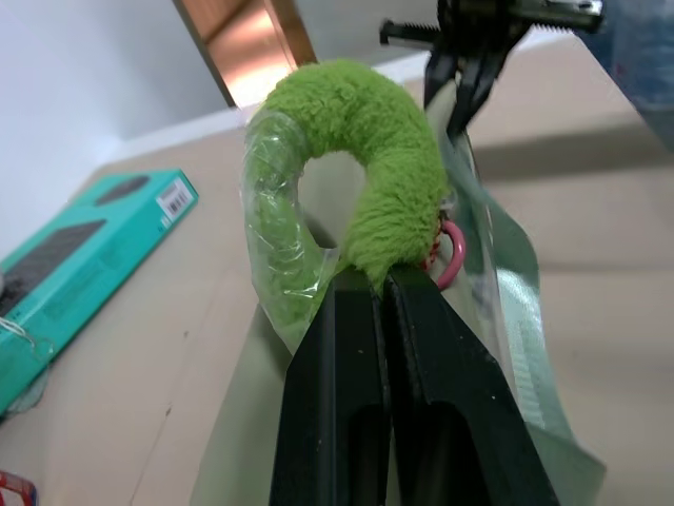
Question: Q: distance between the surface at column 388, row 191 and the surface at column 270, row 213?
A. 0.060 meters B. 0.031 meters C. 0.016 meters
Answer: B. 0.031 meters

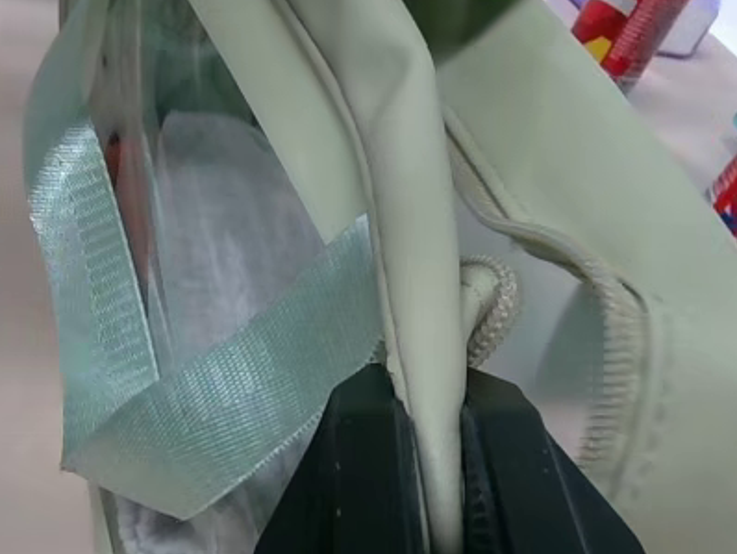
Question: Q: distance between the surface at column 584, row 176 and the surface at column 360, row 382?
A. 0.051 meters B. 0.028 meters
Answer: A. 0.051 meters

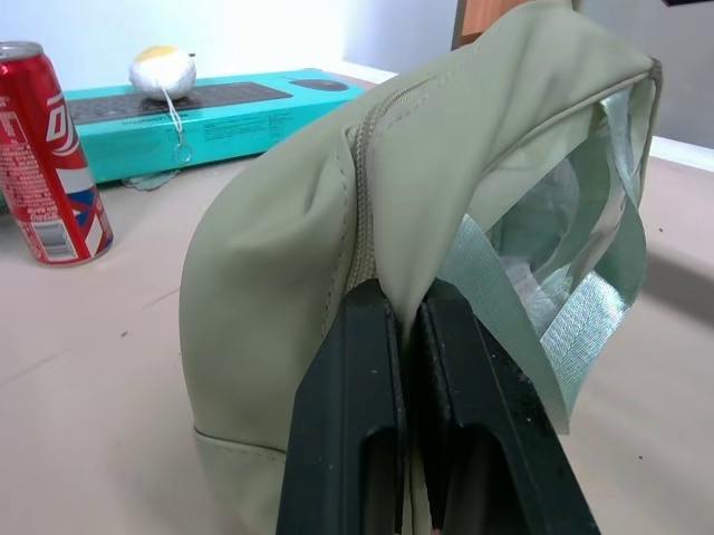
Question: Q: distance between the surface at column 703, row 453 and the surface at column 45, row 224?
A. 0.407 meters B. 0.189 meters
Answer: A. 0.407 meters

